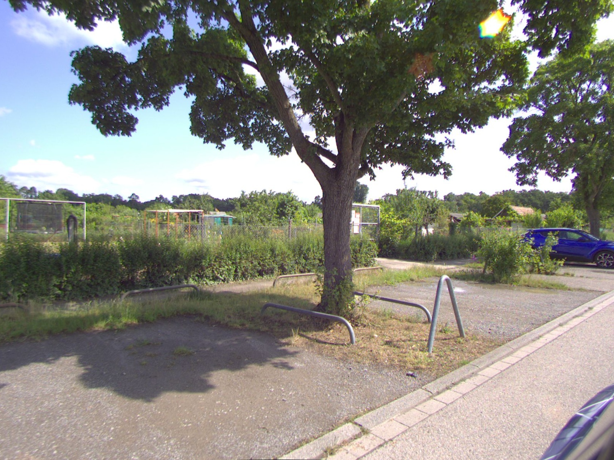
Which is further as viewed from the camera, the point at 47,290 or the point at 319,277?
the point at 47,290

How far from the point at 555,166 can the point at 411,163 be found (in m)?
16.3

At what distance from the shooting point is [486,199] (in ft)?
137

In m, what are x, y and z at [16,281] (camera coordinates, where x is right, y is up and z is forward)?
(-5.38, -0.91, 6.72)

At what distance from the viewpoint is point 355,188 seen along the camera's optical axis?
580cm

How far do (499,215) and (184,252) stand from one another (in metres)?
32.7

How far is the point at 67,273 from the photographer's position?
291 inches

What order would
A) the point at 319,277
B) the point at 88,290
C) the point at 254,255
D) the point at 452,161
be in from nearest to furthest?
1. the point at 319,277
2. the point at 452,161
3. the point at 88,290
4. the point at 254,255

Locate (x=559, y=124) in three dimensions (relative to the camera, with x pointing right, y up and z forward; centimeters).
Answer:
(1101, 445, 1737)

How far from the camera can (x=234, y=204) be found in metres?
44.9

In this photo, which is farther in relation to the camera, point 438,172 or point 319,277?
point 438,172

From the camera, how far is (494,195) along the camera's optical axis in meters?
41.2

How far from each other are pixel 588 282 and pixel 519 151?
1243 cm

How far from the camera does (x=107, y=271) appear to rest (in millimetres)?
7863

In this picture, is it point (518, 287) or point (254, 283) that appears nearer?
point (254, 283)

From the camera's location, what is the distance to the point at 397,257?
1795 centimetres

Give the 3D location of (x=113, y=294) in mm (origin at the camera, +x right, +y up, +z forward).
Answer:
(-4108, -1324, 7859)

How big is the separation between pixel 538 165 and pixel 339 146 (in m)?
17.9

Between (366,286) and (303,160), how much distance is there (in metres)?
5.18

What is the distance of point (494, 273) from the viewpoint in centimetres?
1147

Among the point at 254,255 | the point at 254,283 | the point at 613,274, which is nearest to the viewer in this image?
the point at 254,283

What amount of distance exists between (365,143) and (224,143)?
401cm

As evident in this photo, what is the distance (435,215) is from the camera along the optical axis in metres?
31.9
